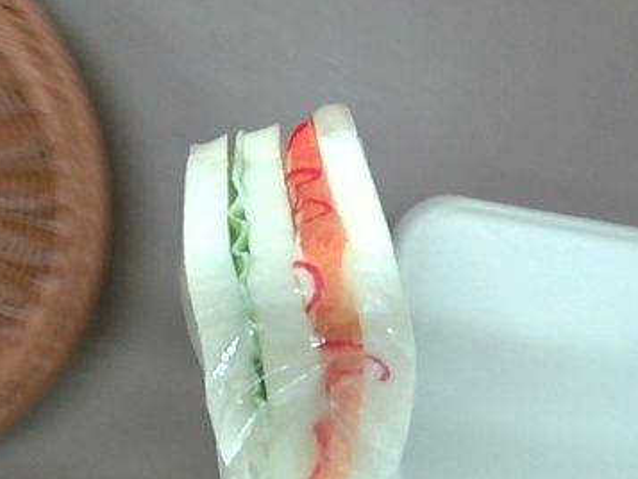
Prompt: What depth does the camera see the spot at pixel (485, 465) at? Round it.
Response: Estimated at 40 cm.

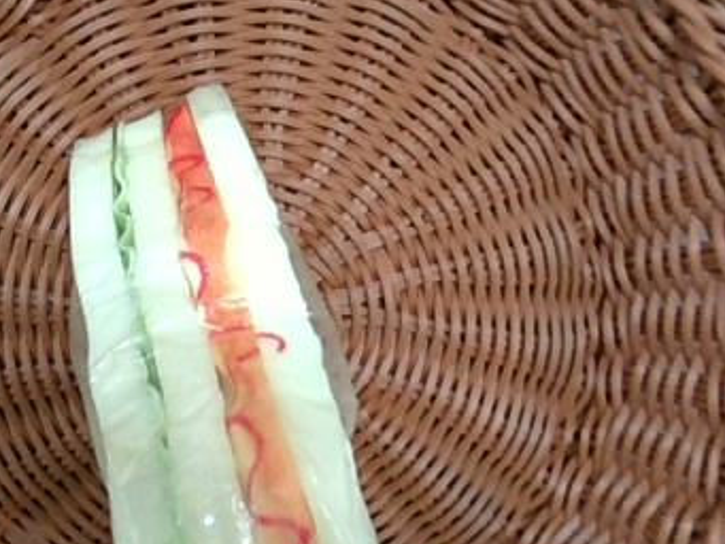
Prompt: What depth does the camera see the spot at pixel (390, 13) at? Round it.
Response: Estimated at 25 cm.

